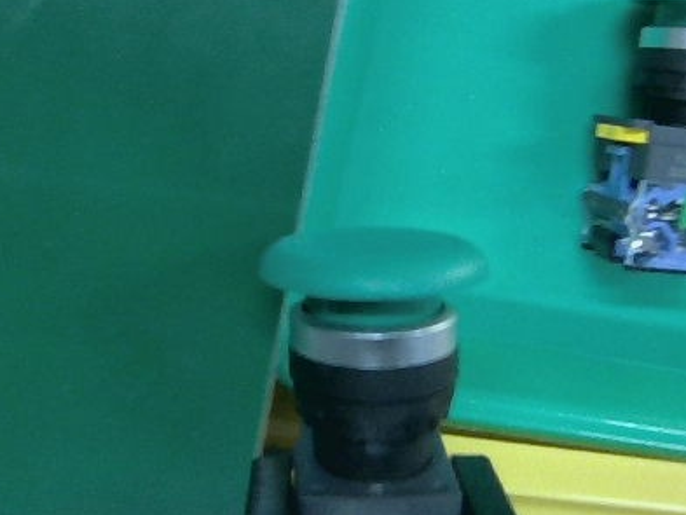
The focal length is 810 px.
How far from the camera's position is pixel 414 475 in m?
0.137

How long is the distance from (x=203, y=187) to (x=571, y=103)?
13.1 centimetres

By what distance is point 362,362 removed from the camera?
0.130 meters

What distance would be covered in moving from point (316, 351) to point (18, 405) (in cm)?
6.7

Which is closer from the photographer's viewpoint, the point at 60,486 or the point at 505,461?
the point at 60,486

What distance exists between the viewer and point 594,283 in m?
0.254

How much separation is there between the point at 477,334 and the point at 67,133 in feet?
0.468

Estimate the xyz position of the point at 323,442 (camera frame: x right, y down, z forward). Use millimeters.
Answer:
(-3, 31, 137)

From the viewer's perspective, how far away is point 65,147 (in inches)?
6.06

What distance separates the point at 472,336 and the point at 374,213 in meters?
0.049

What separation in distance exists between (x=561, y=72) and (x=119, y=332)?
6.00 inches

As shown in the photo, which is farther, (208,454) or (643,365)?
(643,365)

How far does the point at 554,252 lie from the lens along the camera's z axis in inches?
9.85

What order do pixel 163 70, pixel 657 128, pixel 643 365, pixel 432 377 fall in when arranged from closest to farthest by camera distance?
pixel 432 377 → pixel 163 70 → pixel 657 128 → pixel 643 365

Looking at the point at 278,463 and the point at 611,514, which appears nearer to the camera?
the point at 278,463

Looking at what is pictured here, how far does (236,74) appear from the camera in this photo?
157mm

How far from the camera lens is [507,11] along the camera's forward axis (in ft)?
0.771

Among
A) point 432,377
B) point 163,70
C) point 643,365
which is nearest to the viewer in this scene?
point 432,377

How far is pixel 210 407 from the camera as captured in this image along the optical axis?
168mm

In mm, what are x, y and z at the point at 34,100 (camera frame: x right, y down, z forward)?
(-59, -30, 151)

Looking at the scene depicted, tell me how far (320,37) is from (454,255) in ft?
0.165

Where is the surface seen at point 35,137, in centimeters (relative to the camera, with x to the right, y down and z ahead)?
(-5.9, -2.3, 15.3)

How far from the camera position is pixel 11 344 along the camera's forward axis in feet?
0.519
